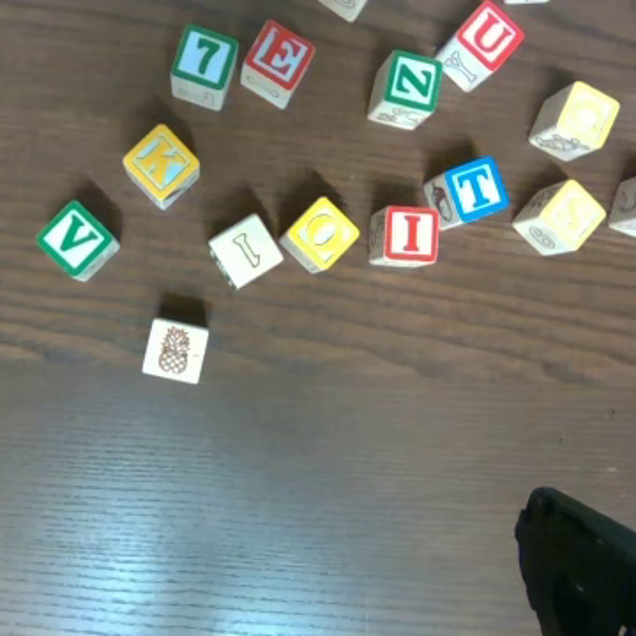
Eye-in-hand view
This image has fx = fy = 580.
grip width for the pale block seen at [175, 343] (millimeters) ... 31
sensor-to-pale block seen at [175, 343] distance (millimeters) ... 304
